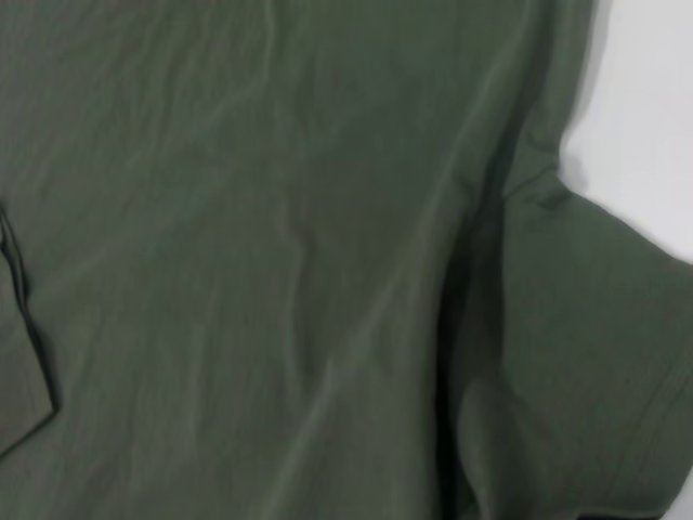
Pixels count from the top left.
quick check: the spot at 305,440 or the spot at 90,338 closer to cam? the spot at 305,440
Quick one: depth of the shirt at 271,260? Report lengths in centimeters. about 30.9 cm
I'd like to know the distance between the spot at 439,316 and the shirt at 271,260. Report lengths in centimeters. about 9.2 cm
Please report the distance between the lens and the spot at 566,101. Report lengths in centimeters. about 26.2 cm
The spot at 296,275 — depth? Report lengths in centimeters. about 29.8 cm
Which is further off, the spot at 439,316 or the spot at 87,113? the spot at 87,113
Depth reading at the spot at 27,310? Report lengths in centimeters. about 38.5 cm
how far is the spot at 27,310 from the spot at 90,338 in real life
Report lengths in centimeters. about 6.2 cm
